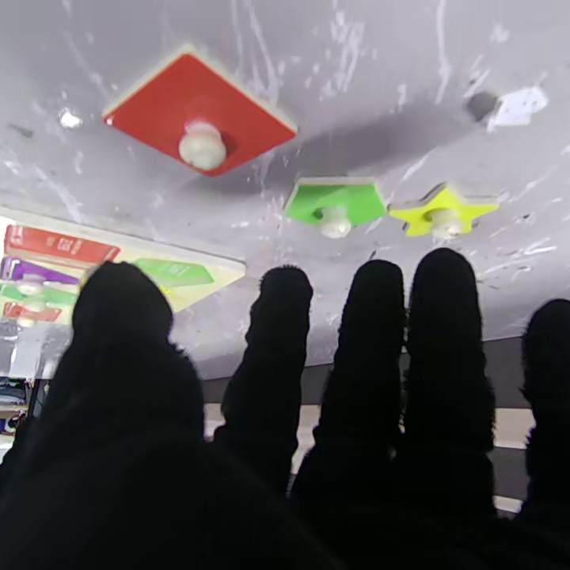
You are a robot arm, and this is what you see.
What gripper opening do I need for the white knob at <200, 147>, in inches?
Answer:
about 0.5 inches
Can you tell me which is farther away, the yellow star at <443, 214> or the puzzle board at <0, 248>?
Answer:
the puzzle board
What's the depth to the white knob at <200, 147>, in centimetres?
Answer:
about 12.7 centimetres
